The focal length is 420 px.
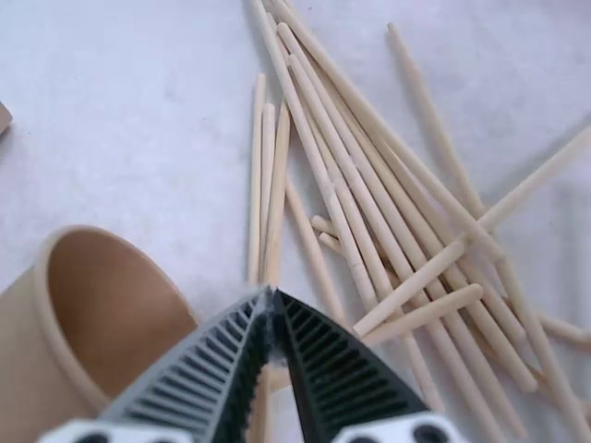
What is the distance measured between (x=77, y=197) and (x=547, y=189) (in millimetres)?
200

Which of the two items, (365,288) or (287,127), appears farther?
(287,127)

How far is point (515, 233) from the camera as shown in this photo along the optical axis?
156mm

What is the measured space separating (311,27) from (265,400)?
16.9cm

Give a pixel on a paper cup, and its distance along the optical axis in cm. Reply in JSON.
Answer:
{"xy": [84, 315], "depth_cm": 15.1}

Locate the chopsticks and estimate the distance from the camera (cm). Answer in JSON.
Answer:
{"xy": [369, 212], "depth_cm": 15.9}

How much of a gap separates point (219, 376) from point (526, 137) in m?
0.149

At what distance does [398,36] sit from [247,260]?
0.123m

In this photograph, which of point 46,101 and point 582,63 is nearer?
point 582,63

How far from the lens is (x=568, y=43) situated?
0.585 feet

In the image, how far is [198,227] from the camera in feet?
0.585

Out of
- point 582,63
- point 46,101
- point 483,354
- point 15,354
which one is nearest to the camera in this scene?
point 15,354

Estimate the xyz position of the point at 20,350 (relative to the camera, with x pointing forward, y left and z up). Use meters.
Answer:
(0.103, 0.068, -0.032)

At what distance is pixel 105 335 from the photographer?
15.7 cm

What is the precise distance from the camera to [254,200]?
0.567ft

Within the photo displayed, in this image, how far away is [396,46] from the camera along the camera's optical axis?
192 mm

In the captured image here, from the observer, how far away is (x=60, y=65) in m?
0.224

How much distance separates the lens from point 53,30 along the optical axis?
0.235 meters

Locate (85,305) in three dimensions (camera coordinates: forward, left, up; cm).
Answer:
(14.8, 7.5, -3.0)
